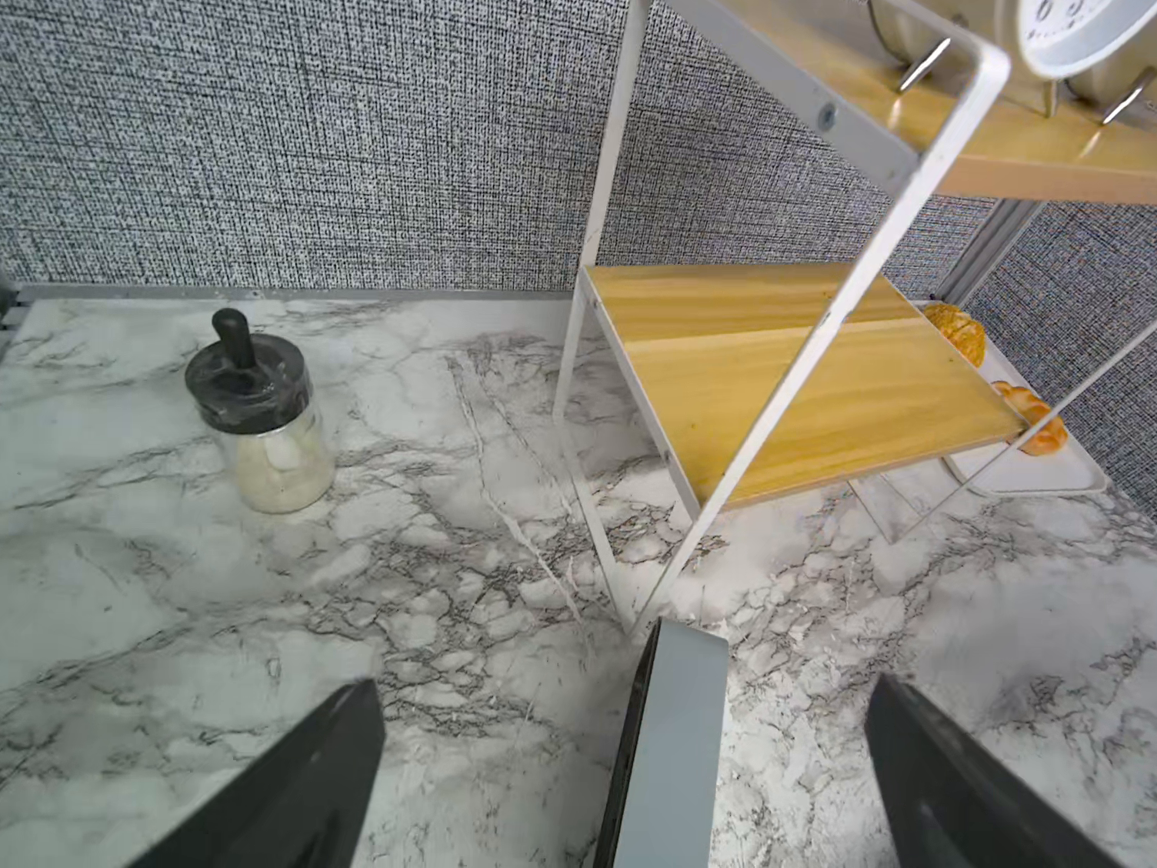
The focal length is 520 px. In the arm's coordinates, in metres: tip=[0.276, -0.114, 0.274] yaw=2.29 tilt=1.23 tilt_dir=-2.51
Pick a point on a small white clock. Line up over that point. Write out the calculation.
Small white clock: pixel (1058, 4)
Going straight down, the gripper lands at: (501, 852)
Error right in the picture ≈ 0.131 m
Error up in the picture ≈ 0.189 m
Picture right, in the arm's axes = (cos(yaw), sin(yaw)) = (cos(2.29), sin(2.29)) = (-0.659, 0.752)
Picture up, in the arm's axes = (-sin(yaw), cos(yaw)) = (-0.752, -0.659)
Move = error right × picture right + error up × picture up = 0.131 × (-0.659, 0.752) + 0.189 × (-0.752, -0.659) = (-0.228, -0.026) m
Goal = tip + move = (0.276, -0.114) + (-0.228, -0.026) = (0.048, -0.140) m
Length of the move = √((-0.228)² + (-0.026)²) = 0.229 m
Lined up before the move (within 0.02 m)? 0.229 ≥ 0.02, so no
